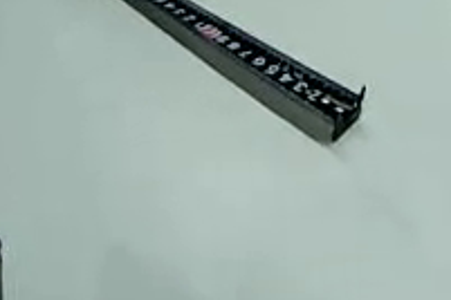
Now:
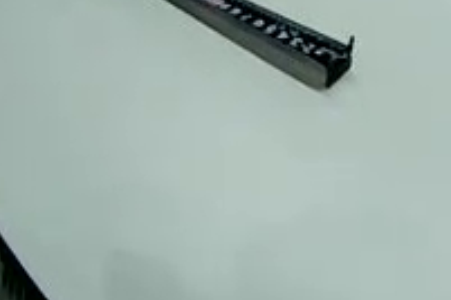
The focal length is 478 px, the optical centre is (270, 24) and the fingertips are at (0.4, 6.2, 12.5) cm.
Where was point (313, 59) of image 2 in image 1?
[318, 108]
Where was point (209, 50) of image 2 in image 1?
[204, 88]
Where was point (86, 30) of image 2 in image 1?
[69, 56]
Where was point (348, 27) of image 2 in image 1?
[358, 72]
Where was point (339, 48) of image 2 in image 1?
[349, 97]
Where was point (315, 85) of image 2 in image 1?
[320, 138]
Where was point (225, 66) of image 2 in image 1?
[221, 108]
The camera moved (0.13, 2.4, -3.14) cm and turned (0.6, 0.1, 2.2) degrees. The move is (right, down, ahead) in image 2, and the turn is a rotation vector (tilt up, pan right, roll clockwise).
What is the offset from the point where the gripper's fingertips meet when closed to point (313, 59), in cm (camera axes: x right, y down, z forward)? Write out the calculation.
Match in image 1: (318, 108)
Lens distortion: small
Without the rotation = (318, 108) rotated by (-0.6, -0.1, -2.2) degrees = (321, 111)
Shift in y = 111 − 59 = 52 px
Pixels from centre = 111 − 24 = 87 px
Depth = (focal length × move down − pixels from centre × move ahead) / shift = (478 × 2.4 − 87 × (-3.14)) / 52 = (1147.2 − (-273.18)) / 52 = 1420.38 / 52 = 27.3 cm
Right of the camera = (x − centre x) × depth / focal length = (313 − 270) × 27.3 / 478 = 2.5 cm
Down from the camera = (y − centre y) × depth / focal length = (59 − 24) × 27.3 / 478 = 2.0 cm
From the fingertips = (right, down, depth) − fingertips = (2.5, 2.0, 27.3) − (0.4, 6.2, 12.5) = (2.1, -4.2, 14.8) cm
If I closed now, would that point be between the fingertips? no
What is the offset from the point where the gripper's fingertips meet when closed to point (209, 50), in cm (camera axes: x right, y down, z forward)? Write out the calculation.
Match in image 1: (204, 88)
Lens distortion: small
Without the rotation = (204, 88) rotated by (-0.6, -0.1, -2.2) degrees = (206, 96)
Shift in y = 96 − 50 = 46 px
Pixels from centre = 96 − 24 = 72 px
Depth = (focal length × move down − pixels from centre × move ahead) / shift = (478 × 2.4 − 72 × (-3.14)) / 46 = (1147.2 − (-226.08)) / 46 = 1373.28 / 46 = 29.9 cm
Right of the camera = (x − centre x) × depth / focal length = (209 − 270) × 29.9 / 478 = -3.8 cm
Down from the camera = (y − centre y) × depth / focal length = (50 − 24) × 29.9 / 478 = 1.6 cm
From the fingertips = (right, down, depth) − fingertips = (-3.8, 1.6, 29.9) − (0.4, 6.2, 12.5) = (-4.2, -4.6, 17.4) cm
If I closed now, would that point be between the fingertips? no
